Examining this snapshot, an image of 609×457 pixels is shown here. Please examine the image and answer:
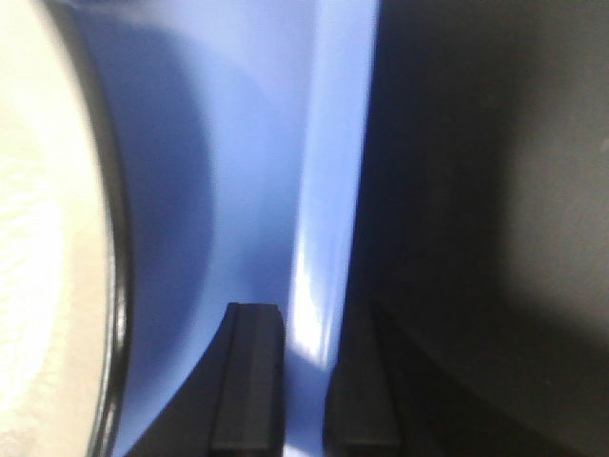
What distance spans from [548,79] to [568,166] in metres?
0.022

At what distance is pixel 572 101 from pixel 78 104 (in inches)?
4.42

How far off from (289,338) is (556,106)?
89 mm

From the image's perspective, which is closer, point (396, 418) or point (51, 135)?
point (396, 418)

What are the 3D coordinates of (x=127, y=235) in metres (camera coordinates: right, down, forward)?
(-0.035, 0.004, 0.093)

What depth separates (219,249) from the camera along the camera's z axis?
14.2 cm

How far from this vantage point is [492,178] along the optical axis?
126 millimetres

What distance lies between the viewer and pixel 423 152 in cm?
12.8

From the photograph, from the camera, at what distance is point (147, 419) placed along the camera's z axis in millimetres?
142

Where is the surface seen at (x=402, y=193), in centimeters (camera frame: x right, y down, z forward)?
(2.7, -0.6, 13.0)

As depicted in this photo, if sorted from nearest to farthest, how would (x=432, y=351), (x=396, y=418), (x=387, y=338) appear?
(x=396, y=418) → (x=387, y=338) → (x=432, y=351)

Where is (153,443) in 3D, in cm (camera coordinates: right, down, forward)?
(-2.1, 3.3, 6.7)

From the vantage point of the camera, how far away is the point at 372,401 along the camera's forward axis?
0.251 ft

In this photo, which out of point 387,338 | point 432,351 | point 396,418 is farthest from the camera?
point 432,351

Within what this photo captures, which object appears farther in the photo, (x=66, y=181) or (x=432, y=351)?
(x=432, y=351)

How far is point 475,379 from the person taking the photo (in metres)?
0.124

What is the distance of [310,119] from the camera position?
0.095 metres

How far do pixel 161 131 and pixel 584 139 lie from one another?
4.51 inches

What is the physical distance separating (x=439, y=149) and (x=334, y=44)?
48 mm

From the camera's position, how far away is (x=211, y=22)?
0.137 meters

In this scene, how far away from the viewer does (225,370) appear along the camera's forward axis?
82 millimetres

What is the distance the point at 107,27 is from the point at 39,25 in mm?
59
